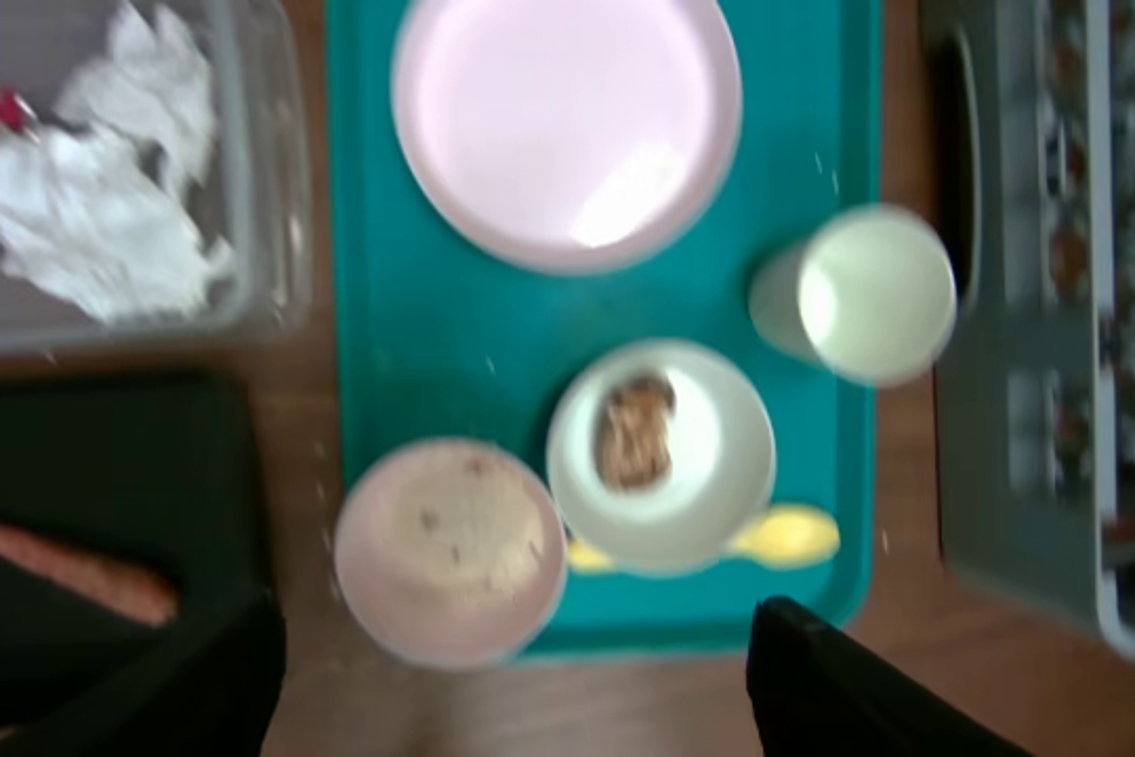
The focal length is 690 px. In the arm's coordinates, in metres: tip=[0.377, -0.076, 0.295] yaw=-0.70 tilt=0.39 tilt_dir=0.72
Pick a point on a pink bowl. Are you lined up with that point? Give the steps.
Pink bowl: pixel (448, 533)
Spot straight below the gripper: (484, 400)
Error right in the image ≈ -0.019 m
Error up in the image ≈ -0.074 m
Image right, in the arm's axes = (cos(yaw), sin(yaw)) = (cos(-0.70), sin(-0.70)) = (0.765, -0.644)
Image up, in the arm's axes = (-sin(yaw), cos(yaw)) = (0.644, 0.765)
Move = error right × image right + error up × image up = -0.019 × (0.765, -0.644) + (-0.074) × (0.644, 0.765) = (-0.062, -0.044) m
New position = tip + move = (0.377, -0.076) + (-0.062, -0.044) = (0.315, -0.120) m
Distance to move = √((-0.062)² + (-0.044)²) = 0.076 m
Lined up (within 0.02 m)? 0.076 ≥ 0.02, so no
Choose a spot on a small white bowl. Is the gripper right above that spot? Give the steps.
Small white bowl: pixel (665, 526)
Spot straight below the gripper: (484, 400)
Error right in the image ≈ 0.103 m
Error up in the image ≈ -0.070 m
Image right, in the arm's axes = (cos(yaw), sin(yaw)) = (cos(-0.70), sin(-0.70)) = (0.765, -0.644)
Image up, in the arm's axes = (-sin(yaw), cos(yaw)) = (0.644, 0.765)
Move = error right × image right + error up × image up = 0.103 × (0.765, -0.644) + (-0.070) × (0.644, 0.765) = (0.034, -0.120) m
New position = tip + move = (0.377, -0.076) + (0.034, -0.120) = (0.411, -0.196) m
Distance to move = √(0.034² + (-0.120)²) = 0.125 m
Lined up (within 0.02 m)? 0.125 ≥ 0.02, so no
